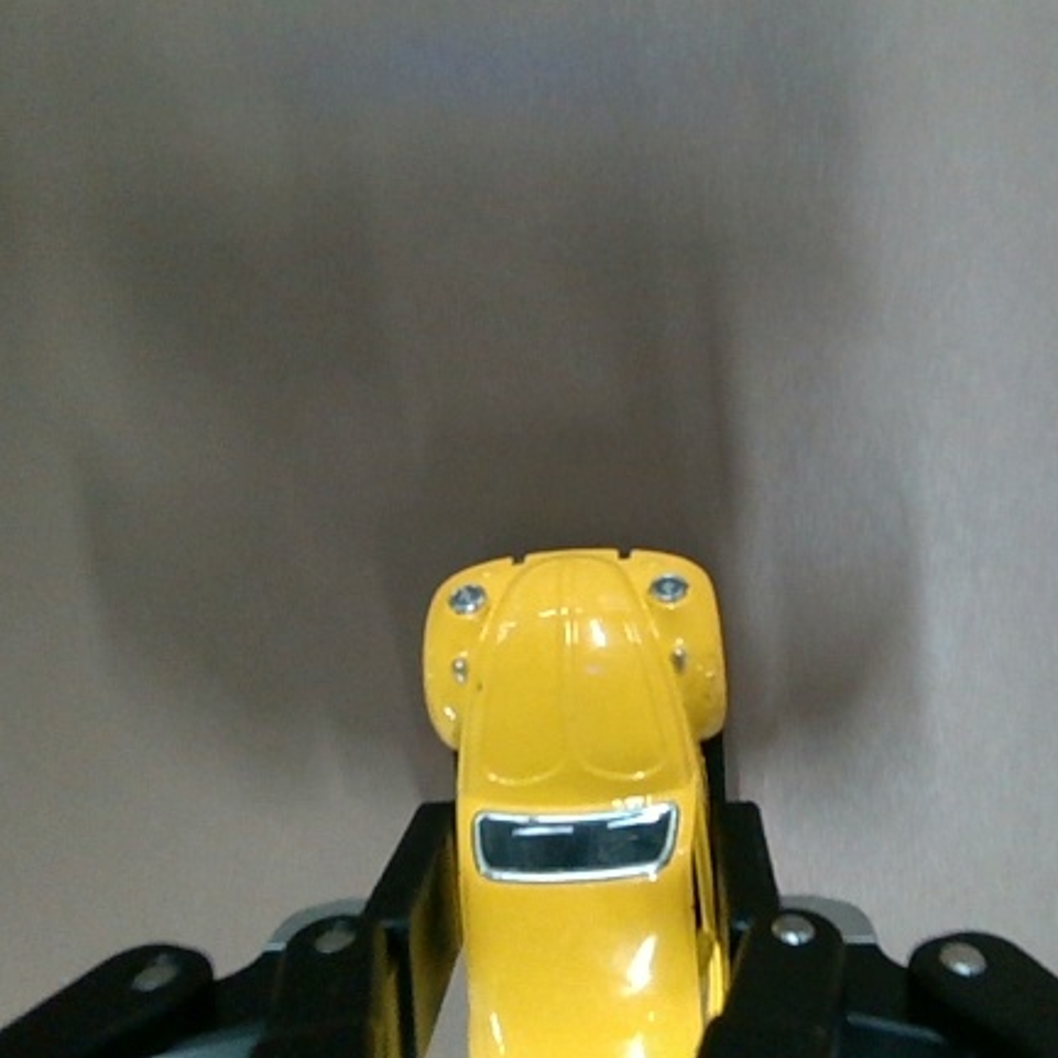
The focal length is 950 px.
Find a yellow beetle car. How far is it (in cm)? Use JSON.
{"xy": [574, 662], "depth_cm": 13.3}
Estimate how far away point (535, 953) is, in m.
0.13
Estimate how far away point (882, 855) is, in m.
0.17
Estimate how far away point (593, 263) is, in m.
0.16
